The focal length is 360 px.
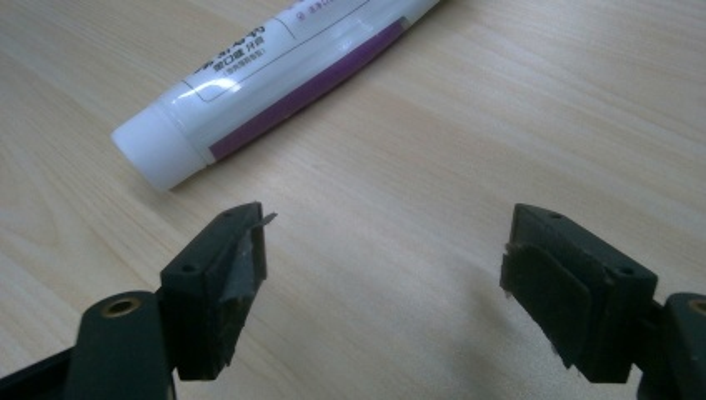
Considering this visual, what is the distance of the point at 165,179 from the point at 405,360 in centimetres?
10.4

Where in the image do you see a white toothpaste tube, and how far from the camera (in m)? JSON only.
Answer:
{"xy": [275, 79], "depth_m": 0.138}

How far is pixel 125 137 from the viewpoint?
12.4cm

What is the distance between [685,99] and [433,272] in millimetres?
130

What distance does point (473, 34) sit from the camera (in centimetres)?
17.3

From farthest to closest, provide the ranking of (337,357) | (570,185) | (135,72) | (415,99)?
(135,72)
(415,99)
(570,185)
(337,357)

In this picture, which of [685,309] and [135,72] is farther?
[135,72]

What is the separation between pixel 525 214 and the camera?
0.289ft

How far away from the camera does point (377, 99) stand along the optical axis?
0.520 ft

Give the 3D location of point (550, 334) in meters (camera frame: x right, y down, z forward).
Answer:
(0.044, 0.029, 0.079)

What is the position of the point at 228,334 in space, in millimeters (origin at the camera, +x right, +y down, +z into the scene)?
(-25, 27, 73)

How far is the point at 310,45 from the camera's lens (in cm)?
14.4

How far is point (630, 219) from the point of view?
5.01 inches

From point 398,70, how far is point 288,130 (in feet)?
0.189

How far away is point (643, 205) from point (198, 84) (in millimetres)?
166

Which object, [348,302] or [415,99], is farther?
[415,99]

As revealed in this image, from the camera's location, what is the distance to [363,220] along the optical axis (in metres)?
0.134

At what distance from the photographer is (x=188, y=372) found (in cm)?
6.7
